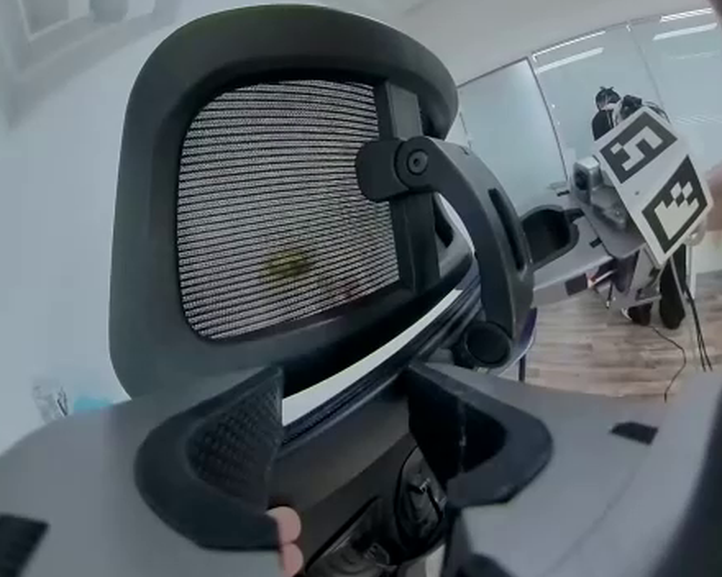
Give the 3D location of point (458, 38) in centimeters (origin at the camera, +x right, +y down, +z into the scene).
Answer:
(93.0, -210.4, 141.0)

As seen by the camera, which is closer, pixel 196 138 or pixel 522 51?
pixel 196 138

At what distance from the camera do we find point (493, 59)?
1557 millimetres

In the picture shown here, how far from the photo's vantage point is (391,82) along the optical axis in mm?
103

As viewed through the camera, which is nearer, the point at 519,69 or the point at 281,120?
the point at 281,120

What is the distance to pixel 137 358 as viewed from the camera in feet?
0.281

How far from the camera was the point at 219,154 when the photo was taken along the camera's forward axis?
0.087 metres

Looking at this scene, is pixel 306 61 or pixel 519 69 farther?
pixel 519 69

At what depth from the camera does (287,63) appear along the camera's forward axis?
7.8 centimetres

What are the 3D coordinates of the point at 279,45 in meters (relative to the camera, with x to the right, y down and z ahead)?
(-0.035, -0.107, 0.073)

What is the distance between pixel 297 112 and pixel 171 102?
5.8 centimetres

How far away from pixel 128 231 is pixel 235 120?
6.9 cm

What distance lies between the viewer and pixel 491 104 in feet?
6.011

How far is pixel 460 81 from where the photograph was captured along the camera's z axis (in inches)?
73.99

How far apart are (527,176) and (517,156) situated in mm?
211

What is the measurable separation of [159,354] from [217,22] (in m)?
0.151

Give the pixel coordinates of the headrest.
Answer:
(289, 210)

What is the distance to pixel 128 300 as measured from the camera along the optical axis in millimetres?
81
